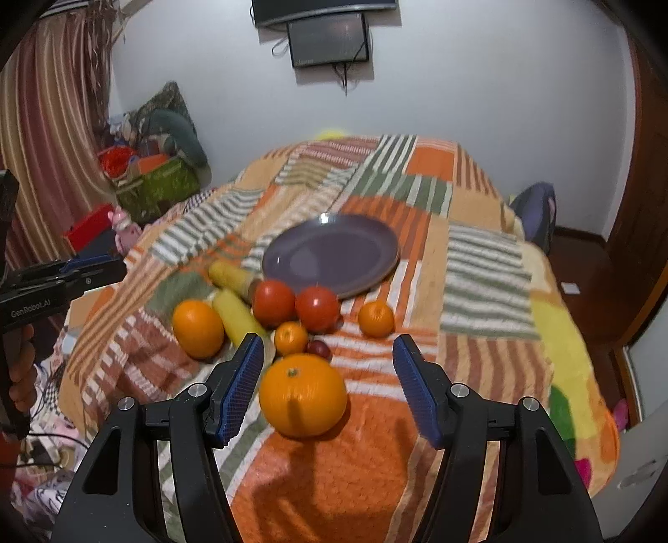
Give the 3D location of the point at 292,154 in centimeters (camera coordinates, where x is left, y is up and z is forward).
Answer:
(8.9, 32.6, 62.8)

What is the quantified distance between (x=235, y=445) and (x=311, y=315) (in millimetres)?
140

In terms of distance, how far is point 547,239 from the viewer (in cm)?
101.9

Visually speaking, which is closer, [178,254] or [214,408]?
[214,408]

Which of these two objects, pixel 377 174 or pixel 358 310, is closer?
pixel 358 310

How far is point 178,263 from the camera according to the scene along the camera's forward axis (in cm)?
39.3

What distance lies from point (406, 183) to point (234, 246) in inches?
14.40

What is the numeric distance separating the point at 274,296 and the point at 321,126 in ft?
4.365

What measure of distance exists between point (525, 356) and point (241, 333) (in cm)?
29.1

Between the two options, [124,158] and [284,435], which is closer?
[284,435]

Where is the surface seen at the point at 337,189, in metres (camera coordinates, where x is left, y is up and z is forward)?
(-0.022, 0.180, 0.509)

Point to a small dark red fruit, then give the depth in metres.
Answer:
[317, 347], 0.232 metres

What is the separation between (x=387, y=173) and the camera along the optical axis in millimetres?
555

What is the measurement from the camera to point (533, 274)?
300mm

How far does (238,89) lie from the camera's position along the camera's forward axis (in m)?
1.170

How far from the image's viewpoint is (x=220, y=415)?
0.214 ft

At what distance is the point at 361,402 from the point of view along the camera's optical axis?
0.635 ft

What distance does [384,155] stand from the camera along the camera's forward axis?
0.609 metres

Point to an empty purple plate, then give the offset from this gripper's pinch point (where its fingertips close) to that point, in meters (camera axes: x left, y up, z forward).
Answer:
[329, 255], offset (-0.003, 0.069, 0.247)
